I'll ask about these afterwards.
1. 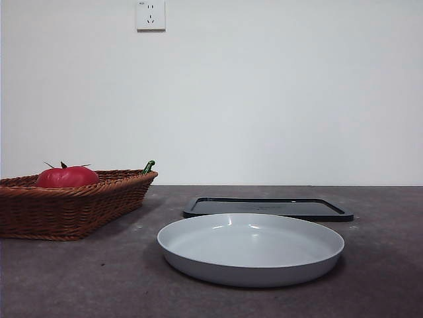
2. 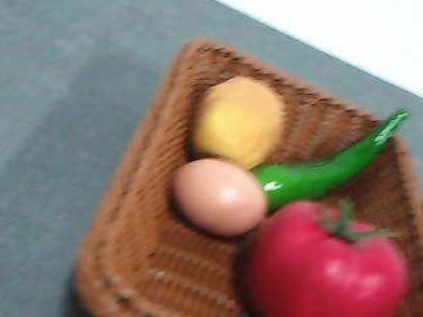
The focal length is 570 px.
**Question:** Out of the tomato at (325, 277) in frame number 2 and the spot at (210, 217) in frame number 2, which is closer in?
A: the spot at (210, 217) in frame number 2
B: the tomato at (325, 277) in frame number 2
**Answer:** B

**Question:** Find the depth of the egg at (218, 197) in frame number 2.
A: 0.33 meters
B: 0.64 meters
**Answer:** A

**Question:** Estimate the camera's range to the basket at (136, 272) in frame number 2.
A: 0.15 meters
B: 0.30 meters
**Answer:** B

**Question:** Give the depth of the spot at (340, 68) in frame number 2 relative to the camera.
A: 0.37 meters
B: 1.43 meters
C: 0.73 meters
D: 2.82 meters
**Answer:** C

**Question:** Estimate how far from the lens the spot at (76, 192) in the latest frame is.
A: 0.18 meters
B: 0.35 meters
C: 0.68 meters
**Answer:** B

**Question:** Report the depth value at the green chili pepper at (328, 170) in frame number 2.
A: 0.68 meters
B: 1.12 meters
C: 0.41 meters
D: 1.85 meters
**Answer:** C

